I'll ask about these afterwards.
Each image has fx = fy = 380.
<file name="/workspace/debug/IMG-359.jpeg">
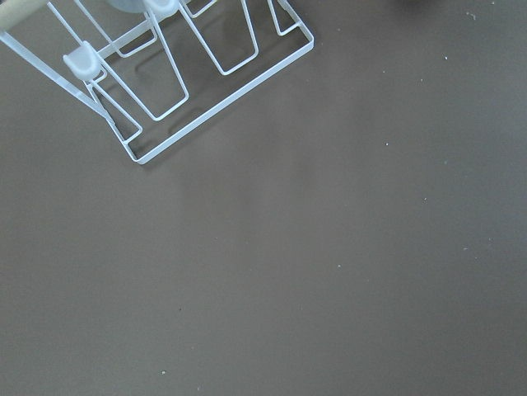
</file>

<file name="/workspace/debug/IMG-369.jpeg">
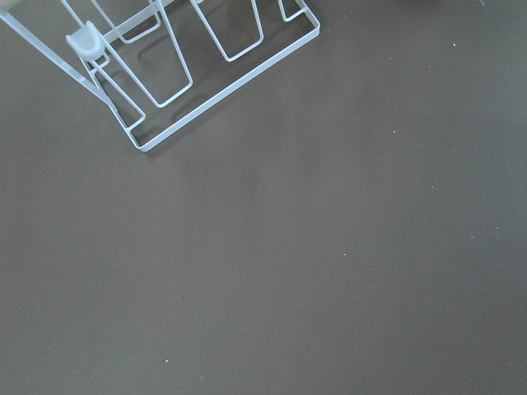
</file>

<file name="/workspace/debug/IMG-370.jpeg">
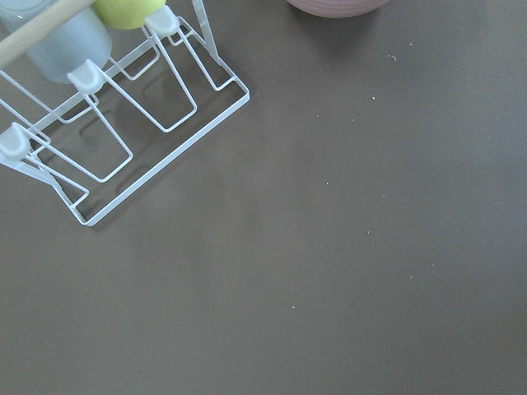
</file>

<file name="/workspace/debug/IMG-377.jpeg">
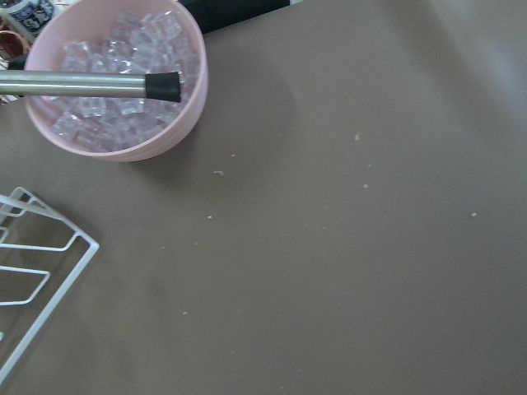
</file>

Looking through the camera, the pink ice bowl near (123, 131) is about 43 centimetres away.
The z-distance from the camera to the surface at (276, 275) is 42 centimetres.
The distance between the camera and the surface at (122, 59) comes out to 44 centimetres.
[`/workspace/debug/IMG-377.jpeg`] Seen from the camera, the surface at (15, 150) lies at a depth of 50 centimetres.
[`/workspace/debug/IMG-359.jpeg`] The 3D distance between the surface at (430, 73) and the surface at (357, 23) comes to 9 centimetres.
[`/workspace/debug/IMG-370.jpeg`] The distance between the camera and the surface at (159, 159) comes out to 43 centimetres.
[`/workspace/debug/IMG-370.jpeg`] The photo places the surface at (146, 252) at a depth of 41 centimetres.
